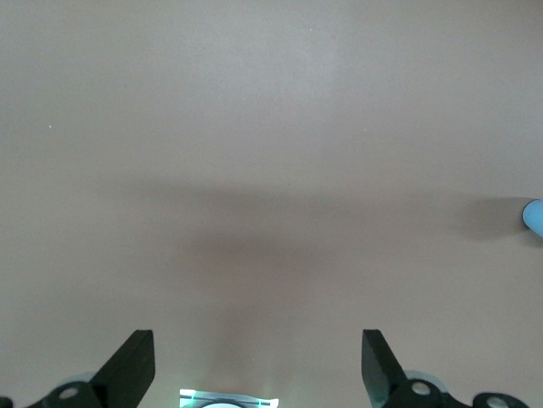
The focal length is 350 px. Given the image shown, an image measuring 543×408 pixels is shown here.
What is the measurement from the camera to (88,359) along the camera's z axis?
685 mm

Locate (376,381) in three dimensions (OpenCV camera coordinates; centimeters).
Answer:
(3.8, 6.4, 12.5)

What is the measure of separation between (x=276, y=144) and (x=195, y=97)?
0.146 m

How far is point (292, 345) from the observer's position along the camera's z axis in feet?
2.244

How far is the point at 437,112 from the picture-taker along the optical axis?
0.565 metres

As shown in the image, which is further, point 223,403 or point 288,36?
point 223,403

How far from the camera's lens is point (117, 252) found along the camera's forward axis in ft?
2.051

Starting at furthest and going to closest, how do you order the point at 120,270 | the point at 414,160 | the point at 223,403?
1. the point at 223,403
2. the point at 120,270
3. the point at 414,160

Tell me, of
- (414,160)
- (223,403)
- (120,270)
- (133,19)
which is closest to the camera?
(133,19)

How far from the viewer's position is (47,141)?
1.869 ft

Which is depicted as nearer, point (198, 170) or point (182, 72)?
point (182, 72)

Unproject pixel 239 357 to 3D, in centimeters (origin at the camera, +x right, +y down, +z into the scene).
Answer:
(-6.2, 30.0, 69.1)

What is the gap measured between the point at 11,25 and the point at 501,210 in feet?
2.747

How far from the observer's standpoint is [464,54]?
0.539 meters

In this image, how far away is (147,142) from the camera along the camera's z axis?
0.573 m

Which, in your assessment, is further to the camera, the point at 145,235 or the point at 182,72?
the point at 145,235

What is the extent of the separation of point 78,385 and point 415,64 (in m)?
0.587

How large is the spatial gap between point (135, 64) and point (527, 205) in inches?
27.51

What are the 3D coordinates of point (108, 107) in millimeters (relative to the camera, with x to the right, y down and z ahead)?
(-255, -151, 556)

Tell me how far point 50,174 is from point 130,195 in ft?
0.427

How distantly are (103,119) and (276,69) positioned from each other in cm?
28.3

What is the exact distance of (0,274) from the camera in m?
0.634

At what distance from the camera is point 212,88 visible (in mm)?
550
